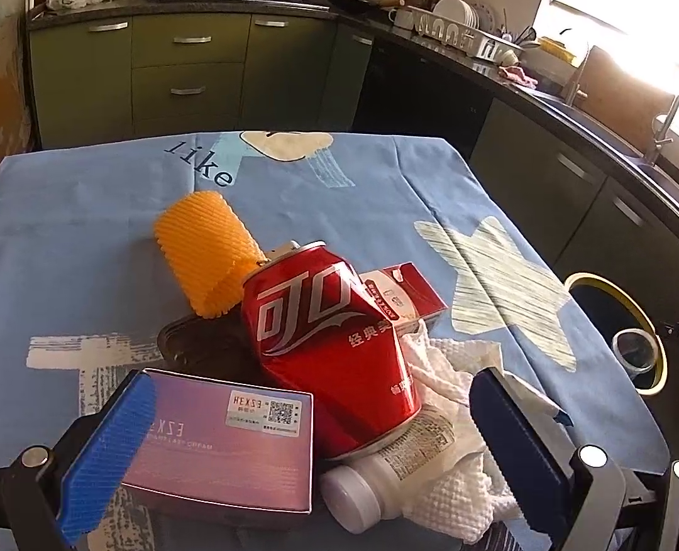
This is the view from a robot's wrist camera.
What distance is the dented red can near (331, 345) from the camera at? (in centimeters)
The dented red can near (331, 345) sits about 19.6 cm away.
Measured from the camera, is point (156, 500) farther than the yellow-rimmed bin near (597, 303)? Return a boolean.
False
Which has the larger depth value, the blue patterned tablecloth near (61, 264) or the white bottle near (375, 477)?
That would be the blue patterned tablecloth.
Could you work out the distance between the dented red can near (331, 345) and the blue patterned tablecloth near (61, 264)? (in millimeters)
Estimated: 240 mm.
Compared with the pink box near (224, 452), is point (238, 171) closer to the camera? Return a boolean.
False
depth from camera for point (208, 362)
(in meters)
It's 0.241 m away.
